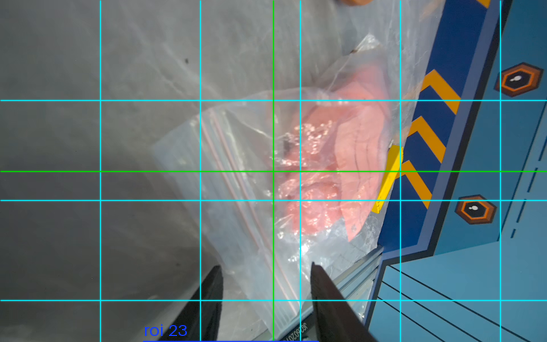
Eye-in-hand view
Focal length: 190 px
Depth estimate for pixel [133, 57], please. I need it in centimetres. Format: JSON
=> {"result_cm": 6.3}
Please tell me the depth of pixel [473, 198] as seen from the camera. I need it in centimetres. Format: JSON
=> {"result_cm": 31.8}
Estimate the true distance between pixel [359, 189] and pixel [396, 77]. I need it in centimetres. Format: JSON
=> {"result_cm": 18.2}
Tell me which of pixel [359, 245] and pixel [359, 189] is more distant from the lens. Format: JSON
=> {"result": "pixel [359, 245]"}
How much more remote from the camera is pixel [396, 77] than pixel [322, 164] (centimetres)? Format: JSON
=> {"result_cm": 12.8}
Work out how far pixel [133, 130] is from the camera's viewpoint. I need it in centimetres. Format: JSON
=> {"result_cm": 6.7}
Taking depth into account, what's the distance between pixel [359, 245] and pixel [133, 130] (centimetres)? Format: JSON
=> {"result_cm": 30.3}
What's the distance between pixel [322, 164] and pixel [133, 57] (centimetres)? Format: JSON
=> {"result_cm": 9.0}
